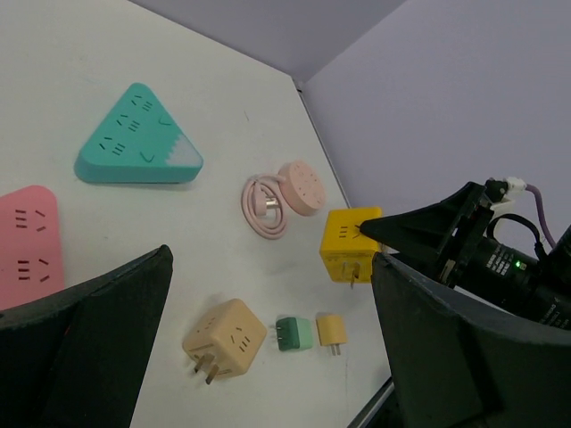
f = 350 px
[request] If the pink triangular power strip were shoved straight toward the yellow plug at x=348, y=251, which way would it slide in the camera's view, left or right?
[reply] Right
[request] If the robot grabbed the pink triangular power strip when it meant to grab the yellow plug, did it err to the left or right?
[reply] Left
